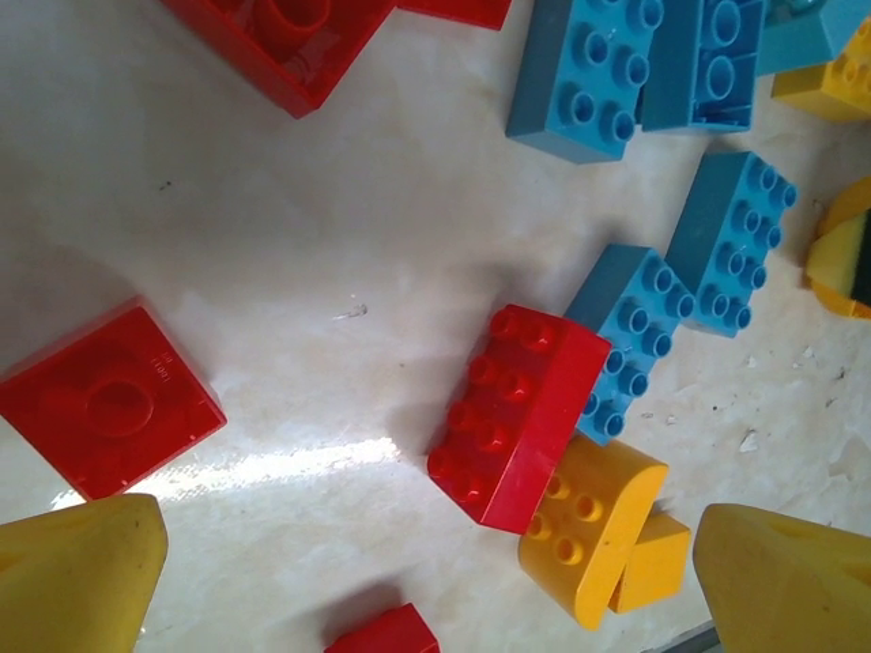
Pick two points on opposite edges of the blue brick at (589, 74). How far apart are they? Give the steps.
Real size ≈ 3.5 cm
Edges: (523, 60), (641, 86)
Apparent size = √((641 - 523)² + (86 - 60)²) = 121 px
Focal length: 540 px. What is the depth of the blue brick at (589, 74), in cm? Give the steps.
Depth = focal length · real size / apparent size = 540 · 3.5 / 121 = 15.6 cm
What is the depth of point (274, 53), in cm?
11.8
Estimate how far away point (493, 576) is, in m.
0.201
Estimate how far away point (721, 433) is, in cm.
25.0
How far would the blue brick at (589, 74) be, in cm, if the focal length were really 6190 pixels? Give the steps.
Depth = focal length · real size / apparent size = 6190 · 3.5 / 121 = 179.0 cm
